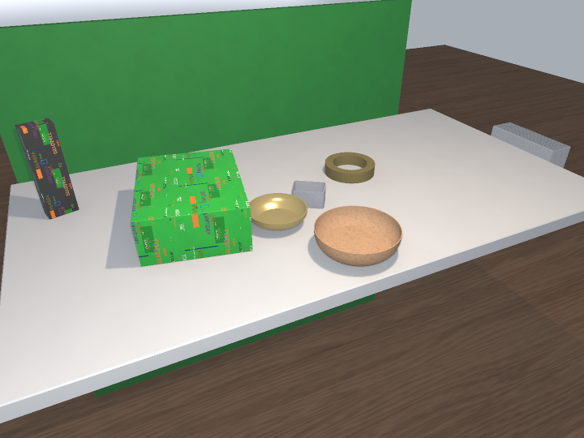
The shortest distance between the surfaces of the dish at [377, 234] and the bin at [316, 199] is 68 mm.
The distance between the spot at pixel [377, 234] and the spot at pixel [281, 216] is 181 mm.
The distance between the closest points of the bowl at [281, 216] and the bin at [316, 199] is 6 mm.
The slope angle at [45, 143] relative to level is 90 deg.
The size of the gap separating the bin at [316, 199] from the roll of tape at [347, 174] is 79 mm.
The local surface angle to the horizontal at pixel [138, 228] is 90 deg.
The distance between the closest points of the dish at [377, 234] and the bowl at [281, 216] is 32 mm.
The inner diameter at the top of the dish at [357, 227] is 143 mm.
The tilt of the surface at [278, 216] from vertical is 90 deg.
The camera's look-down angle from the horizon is 32 deg.
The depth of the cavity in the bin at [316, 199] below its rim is 35 mm.
